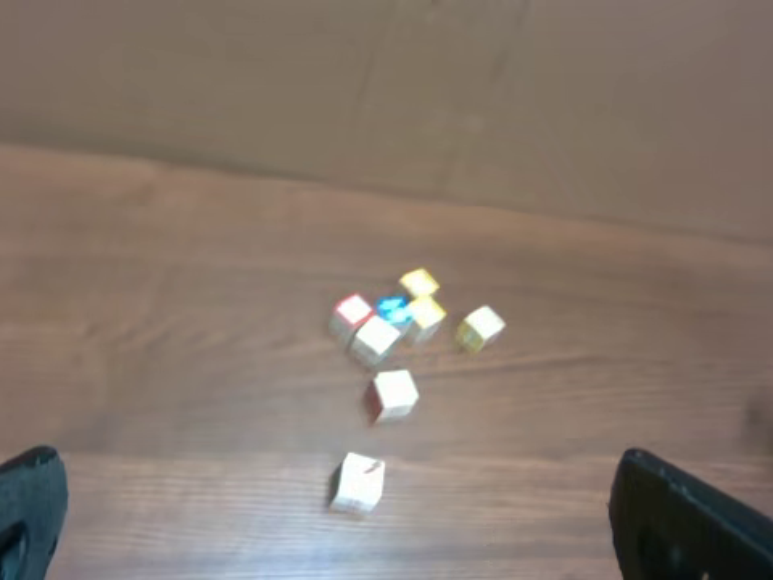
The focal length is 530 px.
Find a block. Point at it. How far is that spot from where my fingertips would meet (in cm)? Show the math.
Where the fingertips would meet: pixel (326, 476), depth ≈ 9.5 cm
Block: pixel (363, 469), depth ≈ 39.7 cm
Ahead = object depth - fingertip depth = 39.7 - 9.5 = 30.2 cm
Right of the fingertips ≈ 2.5 cm
Down from the fingertips ≈ 10.1 cm
Total distance = √(ahead² + right² + down²) = √(30.2² + 2.5² + 10.1²) = 31.9 cm
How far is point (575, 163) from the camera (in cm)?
69.6
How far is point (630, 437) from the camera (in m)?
0.518
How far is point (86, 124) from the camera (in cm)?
59.6
